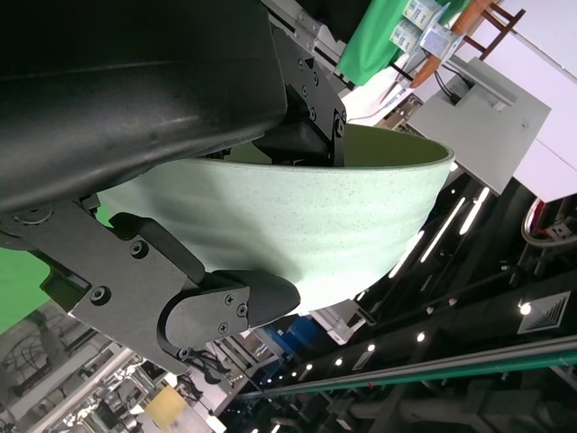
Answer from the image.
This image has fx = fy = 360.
I want the one farther from the camera, the bowl at pixel x=297, y=217 or the spot at pixel x=409, y=285. The spot at pixel x=409, y=285
Of the spot at pixel x=532, y=326 and the spot at pixel x=398, y=211, which one is farther from the camera? The spot at pixel x=532, y=326
So how far away from us is the spot at pixel x=371, y=195 in this picture? No need to be exact. Write numbers in words. One hundred twenty millimetres
Compute the depth of the spot at pixel x=455, y=314 in camera coordinates. No need to be exact. Write numbers in words. Five thousand two hundred eighty-nine millimetres
